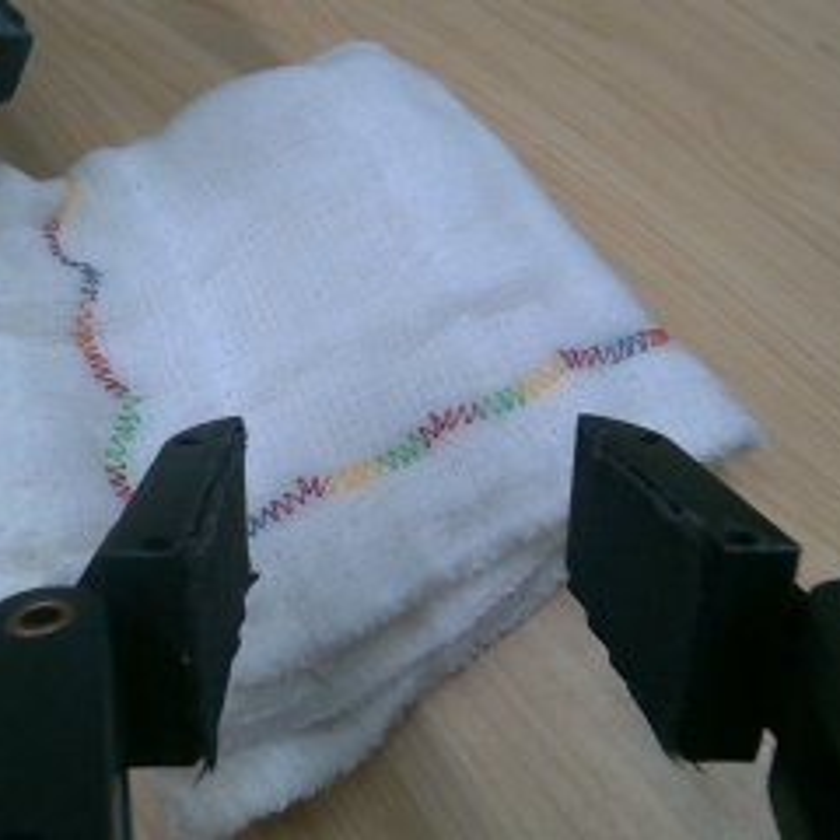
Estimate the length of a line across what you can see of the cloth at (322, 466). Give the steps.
Actual size ~ 13.1 cm
Endpoints: (77, 164), (474, 653)
Size in the image = sqrt((474 - 77)**2 + (653 - 164)**2) = 630 px
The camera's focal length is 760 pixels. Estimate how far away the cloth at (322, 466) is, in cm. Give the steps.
Depth = focal length * actual size / size in the image = 760 * 13.1 / 630 = 15.8 cm
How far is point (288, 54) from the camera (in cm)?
24.2
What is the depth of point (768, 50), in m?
0.258
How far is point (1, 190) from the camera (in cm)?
16.0
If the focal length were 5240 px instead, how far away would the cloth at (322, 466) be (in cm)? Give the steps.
Depth = focal length * actual size / size in the image = 5240 * 13.1 / 630 = 109.0 cm
